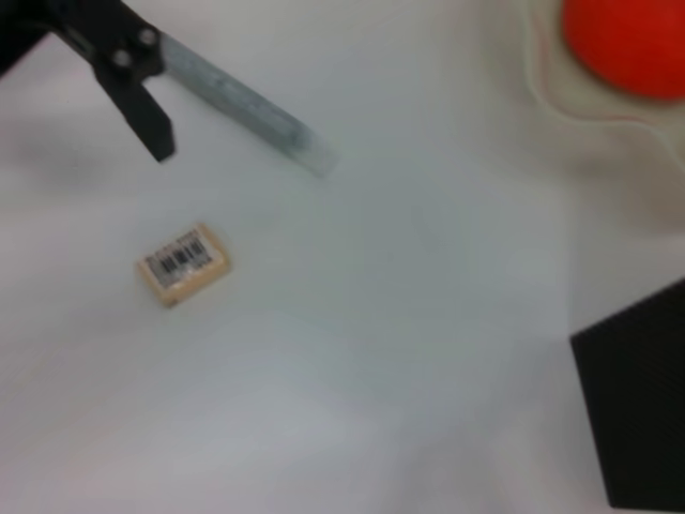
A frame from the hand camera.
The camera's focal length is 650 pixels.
Are the camera and the spot at [467, 462] separated by more than 14 in? (yes/no)
no
Estimate the true distance between the spot at [420, 272] and the spot at [173, 74].
about 5.7 in
Depth to the spot at [371, 319], please.
about 10.8 in
Along the camera's optical axis, how much farther is the spot at [173, 74] than the spot at [135, 473]?
about 2.1 in
Where along the depth axis is the spot at [229, 295], counting from the camera?
about 10.8 in
I'd like the distance from the camera to the spot at [87, 316].
about 10.5 in
Tell me the distance between the camera and the spot at [420, 272].
about 11.1 in
